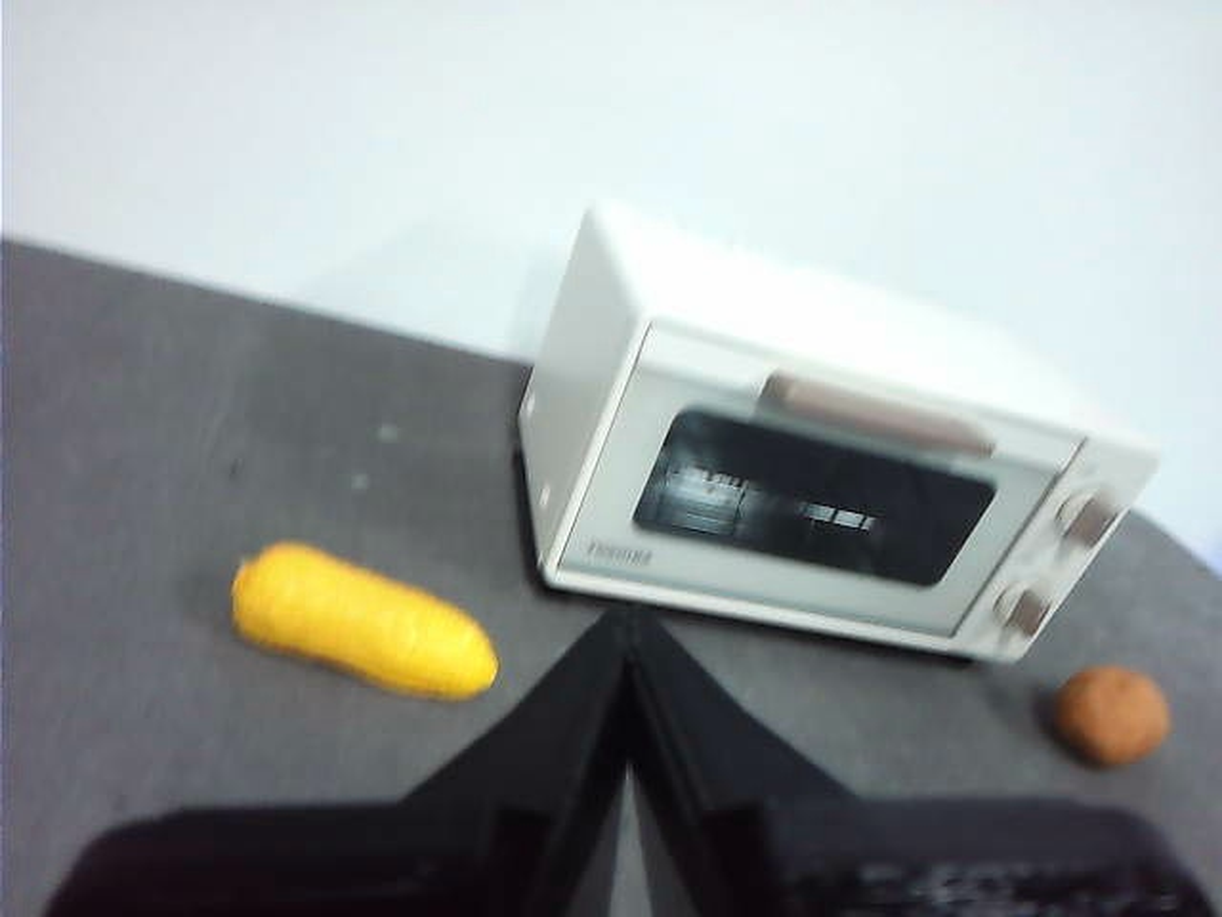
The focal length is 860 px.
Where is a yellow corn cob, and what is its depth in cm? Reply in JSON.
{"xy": [308, 602], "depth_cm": 42.3}
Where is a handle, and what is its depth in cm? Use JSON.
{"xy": [821, 402], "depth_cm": 45.9}
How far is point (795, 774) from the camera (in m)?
0.082
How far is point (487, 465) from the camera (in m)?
0.663
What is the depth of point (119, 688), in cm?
38.8
